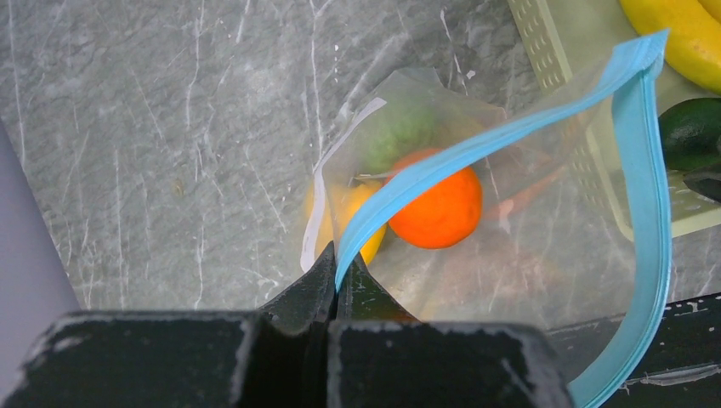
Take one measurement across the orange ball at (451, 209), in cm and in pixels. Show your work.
Physical size: about 6.5 cm
Edges: (405, 241), (481, 190)
Apparent size = sqrt((481 - 405)^2 + (241 - 190)^2) = 92 px
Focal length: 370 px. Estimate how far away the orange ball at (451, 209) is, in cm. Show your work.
Distance from the camera = focal length * physical size / apparent size = 370 * 6.5 / 92 = 26.1 cm
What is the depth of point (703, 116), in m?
0.26
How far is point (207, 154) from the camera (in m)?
0.39
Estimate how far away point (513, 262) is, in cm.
35.0
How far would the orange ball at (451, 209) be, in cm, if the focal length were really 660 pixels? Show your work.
Distance from the camera = focal length * physical size / apparent size = 660 * 6.5 / 92 = 46.6 cm
